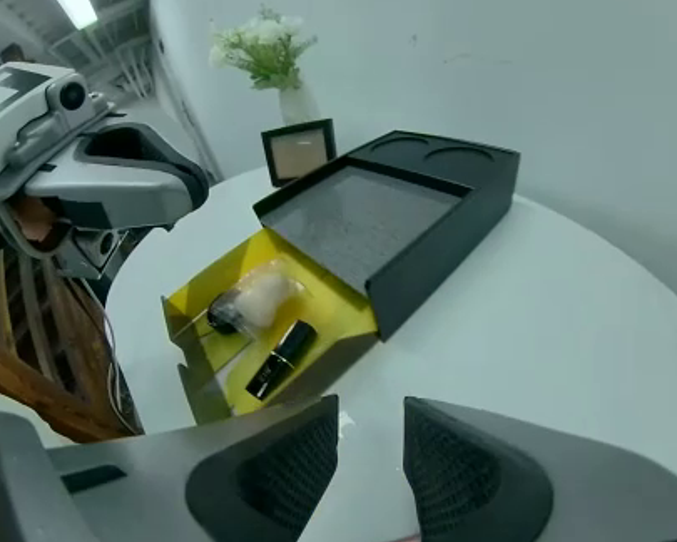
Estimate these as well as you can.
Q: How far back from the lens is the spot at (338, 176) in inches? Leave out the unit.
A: 12.7
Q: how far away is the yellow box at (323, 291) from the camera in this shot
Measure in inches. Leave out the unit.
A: 10.5
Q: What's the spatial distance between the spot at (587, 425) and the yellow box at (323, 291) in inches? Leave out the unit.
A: 10.4
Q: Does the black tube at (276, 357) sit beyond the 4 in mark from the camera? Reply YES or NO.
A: YES
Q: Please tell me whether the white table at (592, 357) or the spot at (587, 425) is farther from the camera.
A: white table at (592, 357)
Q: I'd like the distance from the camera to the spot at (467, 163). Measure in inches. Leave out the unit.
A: 9.7
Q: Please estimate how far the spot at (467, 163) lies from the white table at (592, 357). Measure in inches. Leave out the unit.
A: 9.1
